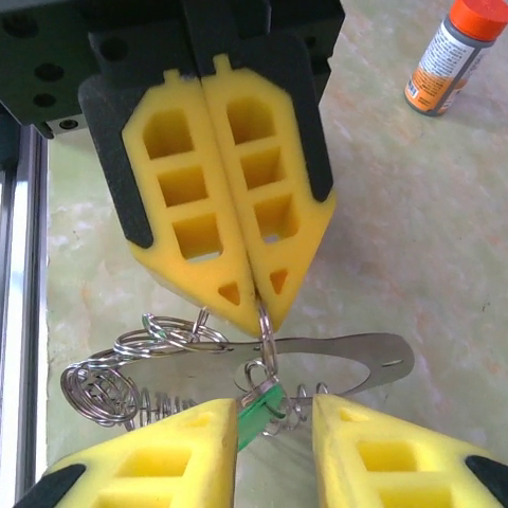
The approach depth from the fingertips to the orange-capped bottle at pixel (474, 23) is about 34 cm.
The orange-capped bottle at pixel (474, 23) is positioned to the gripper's right.
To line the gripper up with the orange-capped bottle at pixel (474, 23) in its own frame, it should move 18 cm to the right and 11 cm up.
